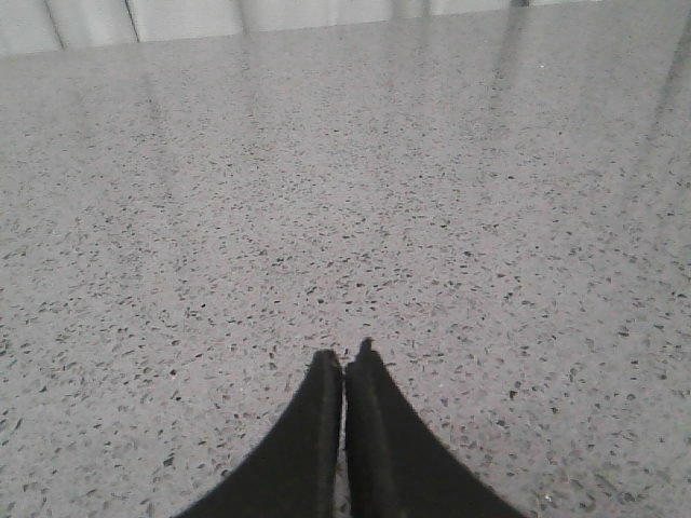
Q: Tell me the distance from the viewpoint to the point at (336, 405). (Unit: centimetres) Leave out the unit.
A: 8.9
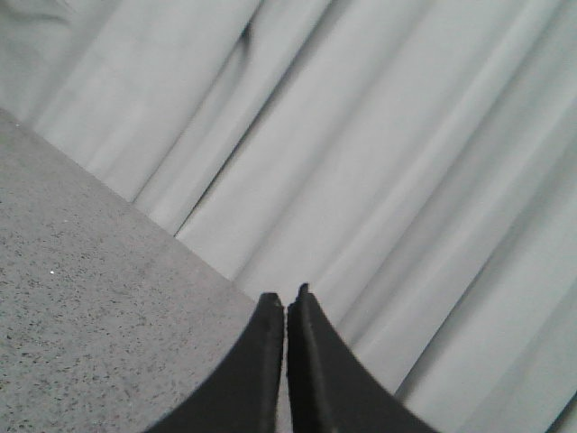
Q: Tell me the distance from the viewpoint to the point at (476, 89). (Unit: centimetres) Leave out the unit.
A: 59.9
